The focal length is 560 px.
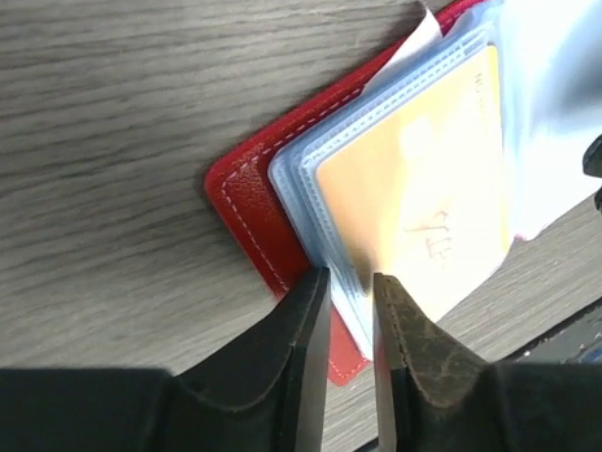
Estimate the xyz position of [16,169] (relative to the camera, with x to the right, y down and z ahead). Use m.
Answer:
(-0.047, -0.010, 0.098)

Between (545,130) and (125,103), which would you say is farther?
(545,130)

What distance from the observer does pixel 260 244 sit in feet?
0.440

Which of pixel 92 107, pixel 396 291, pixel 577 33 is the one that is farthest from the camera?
pixel 577 33

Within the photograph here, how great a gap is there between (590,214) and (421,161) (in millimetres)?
145

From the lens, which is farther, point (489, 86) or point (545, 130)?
point (545, 130)

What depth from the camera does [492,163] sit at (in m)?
0.157

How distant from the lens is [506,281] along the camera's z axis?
22.9 cm

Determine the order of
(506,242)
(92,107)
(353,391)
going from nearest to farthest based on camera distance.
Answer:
(92,107) → (506,242) → (353,391)

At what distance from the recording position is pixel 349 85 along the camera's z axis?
123mm

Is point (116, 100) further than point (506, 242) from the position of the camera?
No

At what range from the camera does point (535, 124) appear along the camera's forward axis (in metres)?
0.161

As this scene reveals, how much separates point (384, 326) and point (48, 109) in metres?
0.069

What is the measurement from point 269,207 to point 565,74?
0.096 m

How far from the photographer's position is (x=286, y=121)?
4.73 inches

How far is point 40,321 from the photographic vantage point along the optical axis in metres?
0.118

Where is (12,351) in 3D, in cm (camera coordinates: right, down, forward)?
(-5.7, 2.5, 11.8)

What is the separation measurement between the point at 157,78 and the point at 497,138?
3.73 inches

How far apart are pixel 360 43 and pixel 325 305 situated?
60 mm

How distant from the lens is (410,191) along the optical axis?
0.467ft

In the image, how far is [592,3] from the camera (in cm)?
14.2

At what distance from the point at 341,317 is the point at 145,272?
6.0 centimetres

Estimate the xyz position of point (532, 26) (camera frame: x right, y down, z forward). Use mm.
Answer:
(60, -51, 137)
